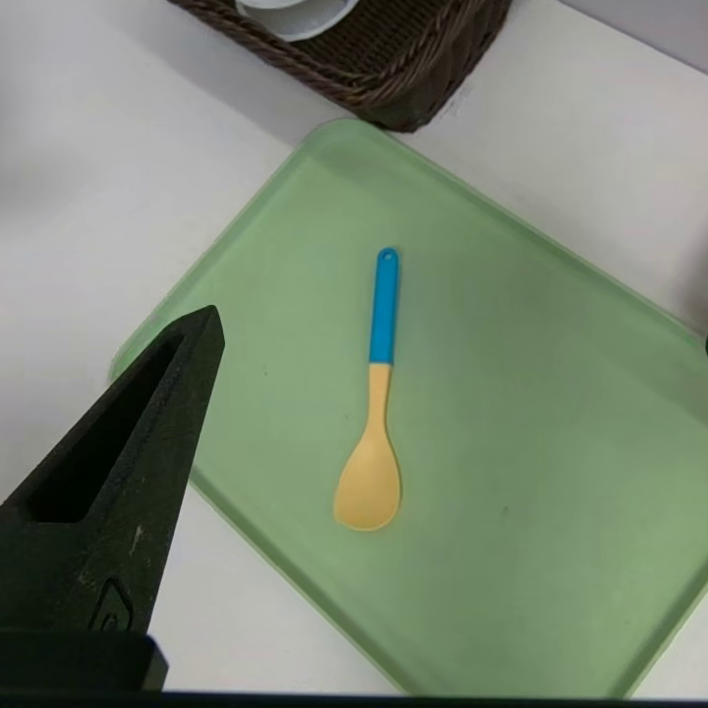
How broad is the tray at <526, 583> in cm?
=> around 27cm
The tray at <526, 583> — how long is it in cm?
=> around 39cm
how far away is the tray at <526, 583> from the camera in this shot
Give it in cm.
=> around 37cm
